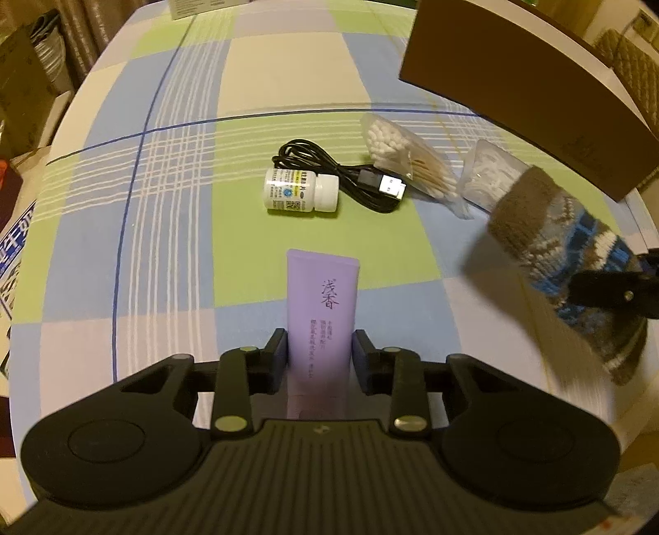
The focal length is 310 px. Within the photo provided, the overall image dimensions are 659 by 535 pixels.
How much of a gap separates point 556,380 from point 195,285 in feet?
0.88

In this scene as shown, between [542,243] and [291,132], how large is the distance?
206 mm

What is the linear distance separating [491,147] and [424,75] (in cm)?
11.8

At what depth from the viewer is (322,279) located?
0.12m

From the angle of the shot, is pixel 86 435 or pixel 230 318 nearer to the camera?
pixel 86 435

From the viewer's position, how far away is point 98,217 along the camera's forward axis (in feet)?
0.65

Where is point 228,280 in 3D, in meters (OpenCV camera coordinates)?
(-0.059, 0.011, 0.187)

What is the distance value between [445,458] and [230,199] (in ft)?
0.67

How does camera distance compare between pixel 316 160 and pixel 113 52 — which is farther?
pixel 113 52

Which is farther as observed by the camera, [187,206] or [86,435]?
[187,206]

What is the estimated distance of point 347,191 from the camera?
0.22 m

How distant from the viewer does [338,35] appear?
32.4 centimetres

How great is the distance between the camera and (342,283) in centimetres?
12.2

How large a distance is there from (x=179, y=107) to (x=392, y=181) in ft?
0.71

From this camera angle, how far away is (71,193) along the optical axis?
20.4 cm

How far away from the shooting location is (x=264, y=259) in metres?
0.19

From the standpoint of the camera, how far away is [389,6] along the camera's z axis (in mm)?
397

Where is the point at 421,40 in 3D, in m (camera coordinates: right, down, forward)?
(0.098, -0.220, 0.234)

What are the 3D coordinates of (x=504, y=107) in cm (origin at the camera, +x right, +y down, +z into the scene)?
(19.6, -16.7, 25.7)

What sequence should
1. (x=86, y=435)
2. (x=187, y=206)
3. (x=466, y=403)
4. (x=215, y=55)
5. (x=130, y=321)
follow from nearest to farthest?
(x=86, y=435), (x=466, y=403), (x=130, y=321), (x=187, y=206), (x=215, y=55)

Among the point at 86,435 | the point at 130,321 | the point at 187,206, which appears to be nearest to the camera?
the point at 86,435

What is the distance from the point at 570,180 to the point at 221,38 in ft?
1.53

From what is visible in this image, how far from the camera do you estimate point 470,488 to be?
3.9 centimetres
